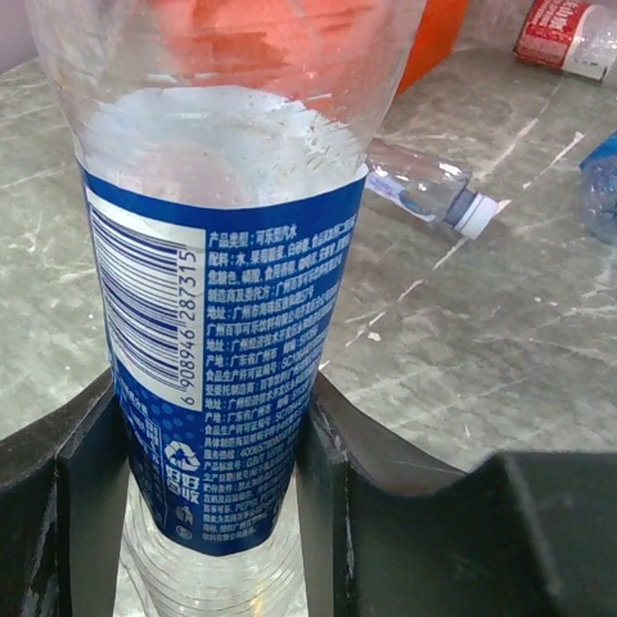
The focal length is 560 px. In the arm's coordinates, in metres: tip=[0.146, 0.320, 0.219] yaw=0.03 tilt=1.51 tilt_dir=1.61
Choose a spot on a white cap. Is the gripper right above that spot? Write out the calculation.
White cap: at (481, 211)
Spot straight below the gripper: (271, 555)
Error right in the picture ≈ 0.161 m
Error up in the picture ≈ 0.221 m
Picture right, in the arm's axes = (cos(yaw), sin(yaw)) = (cos(0.03), sin(0.03)) = (1.000, 0.030)
Picture up, in the arm's axes = (-sin(yaw), cos(yaw)) = (-0.030, 1.000)
Move = error right * picture right + error up * picture up = 0.161 * (1.000, 0.030) + 0.221 * (-0.030, 1.000) = (0.154, 0.226) m
Goal = tip + move = (0.146, 0.320) + (0.154, 0.226) = (0.300, 0.546) m
Length of the move = sqrt(0.154^2 + 0.226^2) = 0.273 m
Lined up (within 0.02 m)? 0.273 >= 0.02, so no
